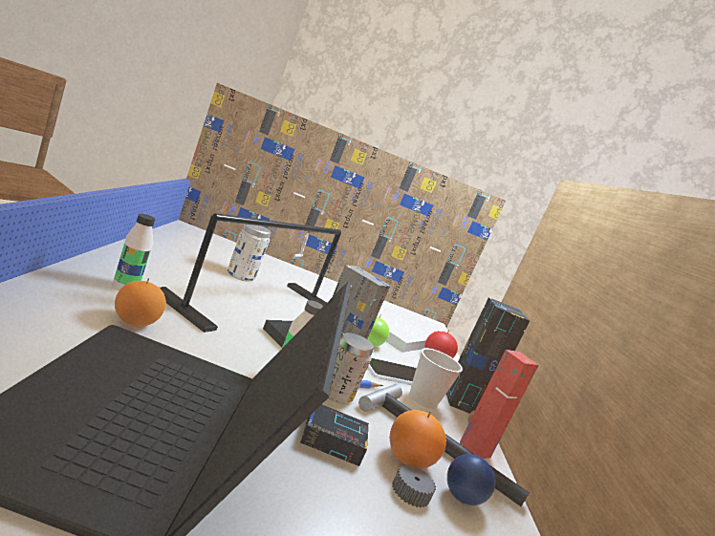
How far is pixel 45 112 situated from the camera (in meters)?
2.007

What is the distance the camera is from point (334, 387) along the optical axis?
2.702 feet

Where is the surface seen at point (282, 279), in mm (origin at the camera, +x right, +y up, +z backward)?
(-204, -31, -1352)

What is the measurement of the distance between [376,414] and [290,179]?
2.757ft

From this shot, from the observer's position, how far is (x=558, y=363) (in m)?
1.105

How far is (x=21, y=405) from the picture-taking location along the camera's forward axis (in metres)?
0.534

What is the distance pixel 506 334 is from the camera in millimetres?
963

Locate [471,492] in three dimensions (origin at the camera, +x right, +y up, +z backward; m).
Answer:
(0.153, -0.301, -0.675)

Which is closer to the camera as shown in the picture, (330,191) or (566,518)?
(566,518)

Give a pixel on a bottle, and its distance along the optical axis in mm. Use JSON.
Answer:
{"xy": [135, 252], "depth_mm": 891}

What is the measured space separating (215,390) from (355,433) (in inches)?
8.14

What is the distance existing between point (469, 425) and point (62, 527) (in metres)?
0.622

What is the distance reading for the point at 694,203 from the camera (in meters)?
0.874

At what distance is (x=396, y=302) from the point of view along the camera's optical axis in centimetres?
155.4

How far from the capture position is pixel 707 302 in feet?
2.499

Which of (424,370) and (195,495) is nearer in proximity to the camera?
(195,495)

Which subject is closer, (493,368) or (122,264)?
(122,264)

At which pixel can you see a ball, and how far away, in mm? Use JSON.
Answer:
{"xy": [470, 480], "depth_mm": 677}

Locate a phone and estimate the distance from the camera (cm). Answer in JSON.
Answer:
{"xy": [392, 371], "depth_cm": 103.0}

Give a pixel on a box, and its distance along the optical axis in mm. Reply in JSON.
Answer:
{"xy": [336, 435], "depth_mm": 688}

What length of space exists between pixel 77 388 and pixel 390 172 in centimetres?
106.0
